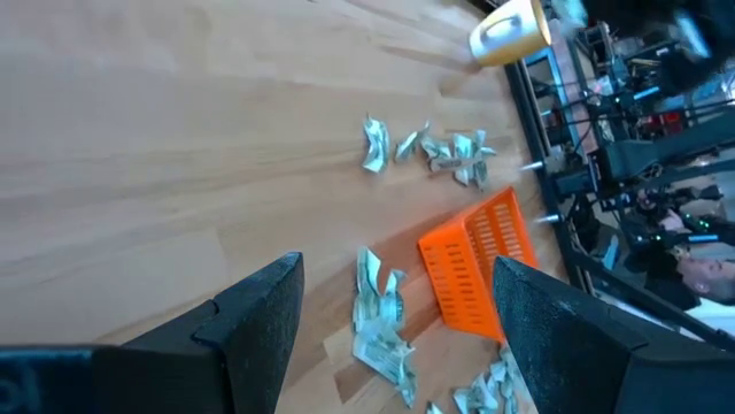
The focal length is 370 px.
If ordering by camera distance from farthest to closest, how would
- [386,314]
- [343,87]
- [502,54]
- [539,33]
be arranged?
[502,54]
[539,33]
[343,87]
[386,314]

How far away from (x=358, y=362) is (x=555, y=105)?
5.760ft

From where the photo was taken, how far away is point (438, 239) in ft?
1.085

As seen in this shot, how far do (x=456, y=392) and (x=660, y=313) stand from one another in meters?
0.530

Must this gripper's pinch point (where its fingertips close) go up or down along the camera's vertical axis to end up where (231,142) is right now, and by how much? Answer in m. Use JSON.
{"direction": "up", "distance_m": 0.061}

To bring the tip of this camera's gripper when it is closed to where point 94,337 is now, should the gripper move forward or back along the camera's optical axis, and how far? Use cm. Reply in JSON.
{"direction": "forward", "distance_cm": 4.6}

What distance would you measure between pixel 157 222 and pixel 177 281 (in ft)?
0.101

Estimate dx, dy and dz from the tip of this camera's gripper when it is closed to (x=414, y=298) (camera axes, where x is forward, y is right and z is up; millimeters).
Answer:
(218, 28, -58)

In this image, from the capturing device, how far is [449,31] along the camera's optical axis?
535 mm

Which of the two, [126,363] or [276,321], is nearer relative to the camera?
[126,363]

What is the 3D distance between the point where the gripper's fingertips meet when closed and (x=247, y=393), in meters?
0.052

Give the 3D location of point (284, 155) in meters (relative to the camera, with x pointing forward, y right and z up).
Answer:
(0.255, -0.059, 0.037)

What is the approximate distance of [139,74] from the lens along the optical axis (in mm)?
194

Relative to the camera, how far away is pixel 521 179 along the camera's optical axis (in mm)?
633

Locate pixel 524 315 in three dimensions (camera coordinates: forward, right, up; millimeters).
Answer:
(94, 39, -27)

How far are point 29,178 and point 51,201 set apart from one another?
12mm

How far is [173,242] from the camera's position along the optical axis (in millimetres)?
188

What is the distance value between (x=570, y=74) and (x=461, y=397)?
168.2 centimetres

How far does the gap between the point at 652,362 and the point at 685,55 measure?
33.4 centimetres

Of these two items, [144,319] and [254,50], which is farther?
[254,50]

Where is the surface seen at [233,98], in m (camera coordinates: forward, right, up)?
(0.234, -0.086, 0.071)

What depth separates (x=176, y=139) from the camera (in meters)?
0.200

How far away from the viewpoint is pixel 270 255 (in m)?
0.229

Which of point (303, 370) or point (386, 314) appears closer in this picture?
point (303, 370)

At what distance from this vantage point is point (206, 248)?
0.655ft

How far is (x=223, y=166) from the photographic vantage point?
0.218 metres

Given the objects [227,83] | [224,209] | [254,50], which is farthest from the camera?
[254,50]
